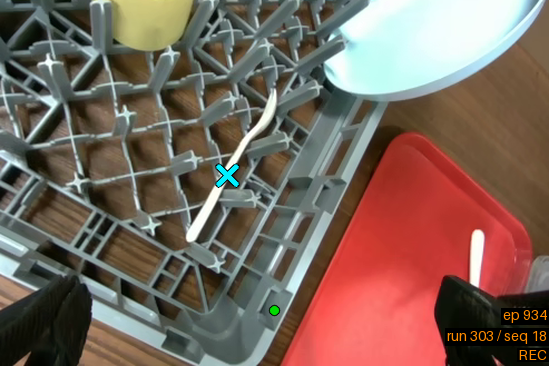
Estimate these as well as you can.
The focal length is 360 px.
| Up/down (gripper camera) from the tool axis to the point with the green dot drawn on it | down |
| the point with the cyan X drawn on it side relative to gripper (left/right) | left |
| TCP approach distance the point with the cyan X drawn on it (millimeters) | 214 |
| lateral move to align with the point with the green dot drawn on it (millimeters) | 9 right |
